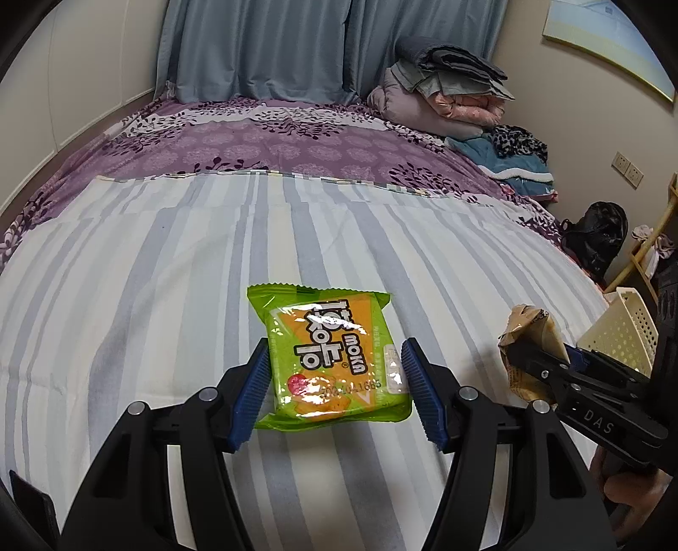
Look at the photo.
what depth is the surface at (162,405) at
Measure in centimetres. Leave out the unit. 13.8
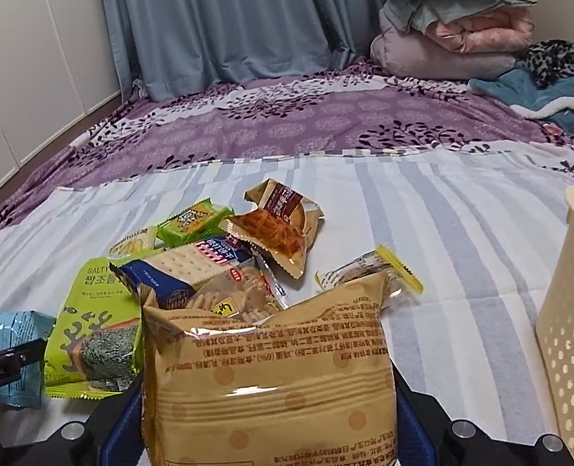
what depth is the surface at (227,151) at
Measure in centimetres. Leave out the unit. 74.8
